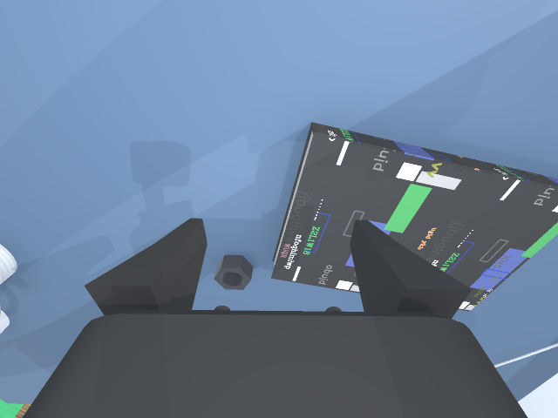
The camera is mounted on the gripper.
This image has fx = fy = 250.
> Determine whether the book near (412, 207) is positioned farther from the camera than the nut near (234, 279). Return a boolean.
false
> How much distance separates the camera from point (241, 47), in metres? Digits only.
0.147
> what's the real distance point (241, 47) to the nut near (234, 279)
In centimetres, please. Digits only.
20.1
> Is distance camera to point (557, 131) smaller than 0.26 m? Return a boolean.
true
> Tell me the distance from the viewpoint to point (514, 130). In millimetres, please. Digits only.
169
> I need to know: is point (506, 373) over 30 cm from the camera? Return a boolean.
true
